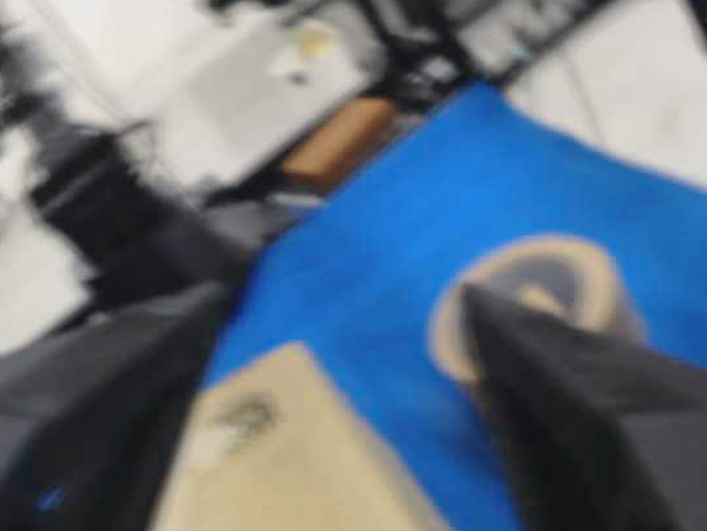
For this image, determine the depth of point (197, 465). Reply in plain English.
Maybe 38.4 cm.
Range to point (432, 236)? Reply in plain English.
Estimated at 62.7 cm.
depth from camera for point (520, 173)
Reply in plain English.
Depth: 61.8 cm.
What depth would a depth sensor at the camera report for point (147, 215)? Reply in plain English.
Roughly 71.5 cm.
